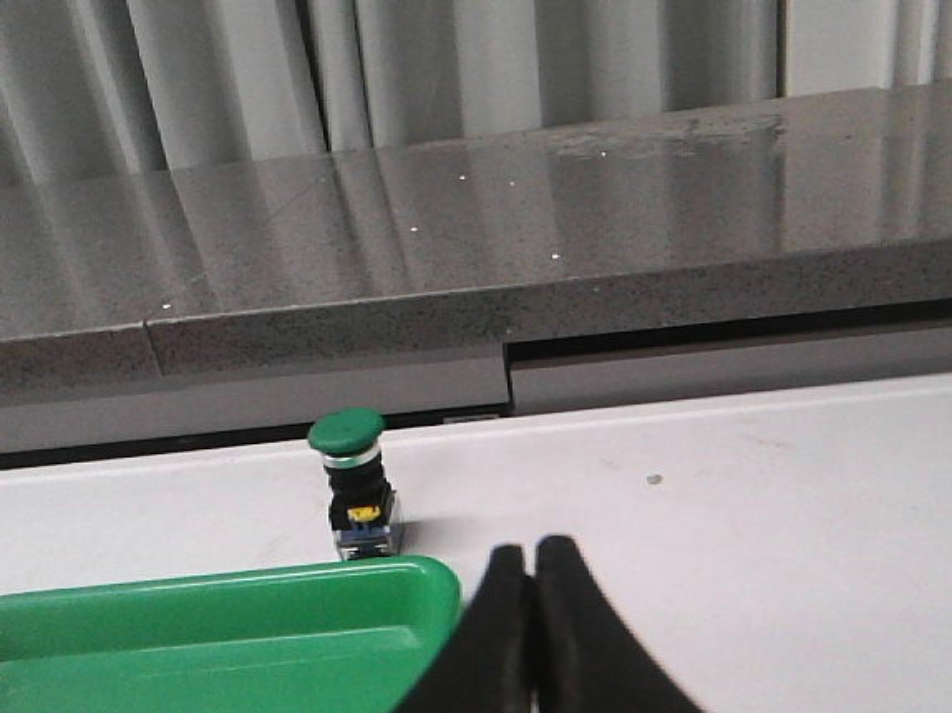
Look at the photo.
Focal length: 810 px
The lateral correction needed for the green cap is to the left.
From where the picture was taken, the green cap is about 15.9in away.
